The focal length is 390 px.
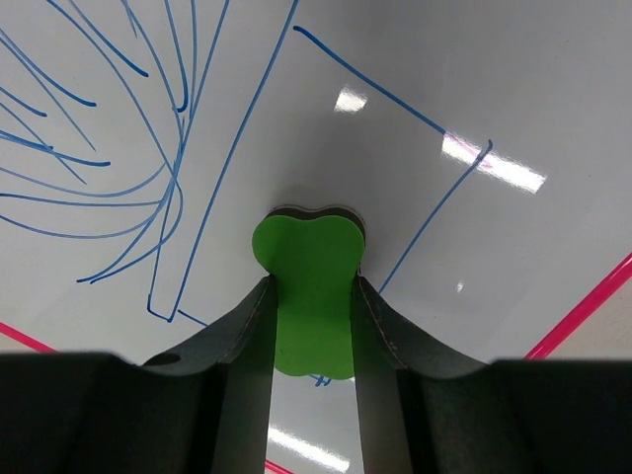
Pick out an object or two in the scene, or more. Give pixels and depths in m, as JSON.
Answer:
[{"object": "small green eraser block", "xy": [307, 286], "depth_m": 0.147}, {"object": "whiteboard", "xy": [495, 100], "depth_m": 0.126}]

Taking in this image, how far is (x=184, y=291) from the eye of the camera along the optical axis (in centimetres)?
17.8

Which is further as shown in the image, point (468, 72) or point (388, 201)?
point (388, 201)

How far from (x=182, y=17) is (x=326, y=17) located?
0.050 metres

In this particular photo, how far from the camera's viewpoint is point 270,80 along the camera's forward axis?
0.444 ft

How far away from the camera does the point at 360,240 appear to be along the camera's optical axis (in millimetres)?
140

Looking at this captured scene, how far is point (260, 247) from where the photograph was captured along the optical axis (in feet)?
0.469

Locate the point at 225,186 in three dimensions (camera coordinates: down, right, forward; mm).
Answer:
(-22, -37, 154)

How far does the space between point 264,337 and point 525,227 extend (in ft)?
0.334

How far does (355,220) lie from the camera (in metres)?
0.142

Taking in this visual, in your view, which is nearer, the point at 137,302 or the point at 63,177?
the point at 63,177

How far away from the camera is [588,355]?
6.14 inches

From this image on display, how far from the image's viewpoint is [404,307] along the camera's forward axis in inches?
6.37

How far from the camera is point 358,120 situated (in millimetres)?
136

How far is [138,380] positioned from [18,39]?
167 mm

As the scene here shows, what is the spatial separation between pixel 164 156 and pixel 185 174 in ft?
0.035

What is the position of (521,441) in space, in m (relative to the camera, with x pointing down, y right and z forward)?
(0.017, 0.017, 0.032)

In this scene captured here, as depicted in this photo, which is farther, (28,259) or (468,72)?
(28,259)
